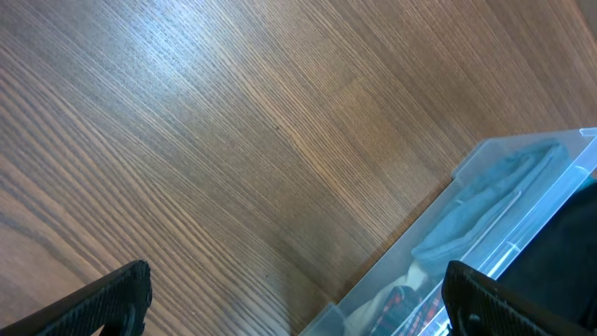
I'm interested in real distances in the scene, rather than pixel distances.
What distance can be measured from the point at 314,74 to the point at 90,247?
27.3 cm

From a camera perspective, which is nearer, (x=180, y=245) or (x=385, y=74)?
(x=180, y=245)

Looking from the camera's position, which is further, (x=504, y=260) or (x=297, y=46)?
(x=297, y=46)

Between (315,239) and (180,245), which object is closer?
(180,245)

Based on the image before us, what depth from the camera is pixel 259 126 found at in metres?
0.30

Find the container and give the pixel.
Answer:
(409, 271)

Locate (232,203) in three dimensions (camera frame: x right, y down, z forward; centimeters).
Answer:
(-6.8, 3.5, 30.5)

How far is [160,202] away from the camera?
29.0cm

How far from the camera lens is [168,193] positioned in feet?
0.95

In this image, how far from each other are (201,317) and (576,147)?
37.1 centimetres

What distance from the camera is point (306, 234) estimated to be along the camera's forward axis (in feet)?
1.07

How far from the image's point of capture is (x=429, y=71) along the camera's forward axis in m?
0.34

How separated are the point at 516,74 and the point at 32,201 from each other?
1.746 feet

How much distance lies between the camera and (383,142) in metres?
0.34

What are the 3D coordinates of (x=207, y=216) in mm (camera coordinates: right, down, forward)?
(-92, 47, 301)

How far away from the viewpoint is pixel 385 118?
13.13 inches

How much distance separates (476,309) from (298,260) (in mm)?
261

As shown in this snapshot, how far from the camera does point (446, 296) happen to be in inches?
3.70
